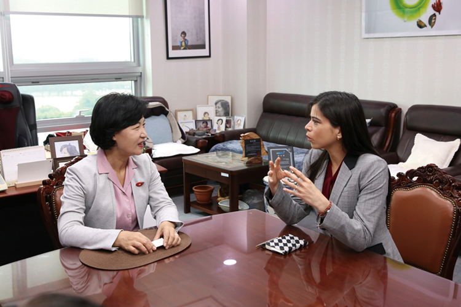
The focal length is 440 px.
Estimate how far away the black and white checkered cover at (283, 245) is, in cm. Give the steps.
Edges: (264, 246), (307, 242)
Physical size ≈ 15.9 cm
Size in pixels = √((307 − 264)² + (246 − 242)²) = 43 px
Distance = focal length × physical size ÷ size in pixels = 440 × 15.9 ÷ 43 = 162.7 cm
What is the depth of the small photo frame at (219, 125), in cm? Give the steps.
Edges: (218, 116), (218, 132)
Physical size ≈ 22.3 cm
Size in pixels = 132 − 116 = 16 px
Distance = focal length × physical size ÷ size in pixels = 440 × 22.3 ÷ 16 = 613.2 cm
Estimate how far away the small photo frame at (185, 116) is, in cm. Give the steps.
Edges: (175, 115), (193, 115)
Physical size ≈ 25.7 cm
Size in pixels = 193 − 175 = 18 px
Distance = focal length × physical size ÷ size in pixels = 440 × 25.7 ÷ 18 = 628.2 cm
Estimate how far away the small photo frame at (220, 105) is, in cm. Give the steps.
Edges: (207, 103), (231, 103)
Physical size ≈ 34.2 cm
Size in pixels = 231 − 207 = 24 px
Distance = focal length × physical size ÷ size in pixels = 440 × 34.2 ÷ 24 = 627.0 cm
